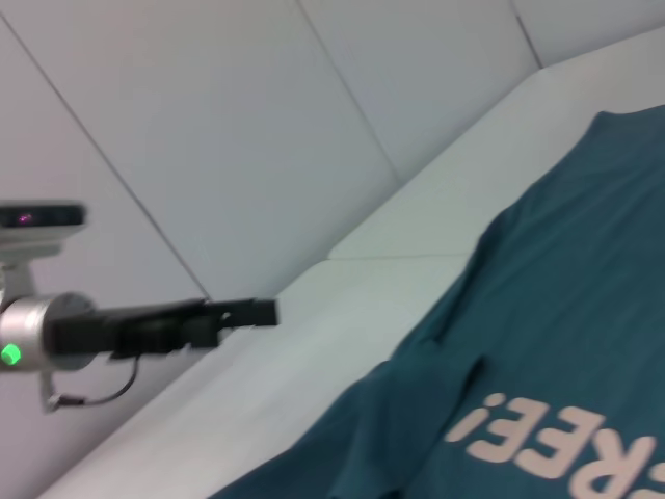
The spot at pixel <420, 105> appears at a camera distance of one hundred eleven centimetres.
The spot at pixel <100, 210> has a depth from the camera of eighty-six centimetres.
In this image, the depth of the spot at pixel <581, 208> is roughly sixty-two centimetres.
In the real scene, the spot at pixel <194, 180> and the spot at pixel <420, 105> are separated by forty-three centimetres, point to point.
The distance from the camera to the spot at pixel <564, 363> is forty-four centimetres.
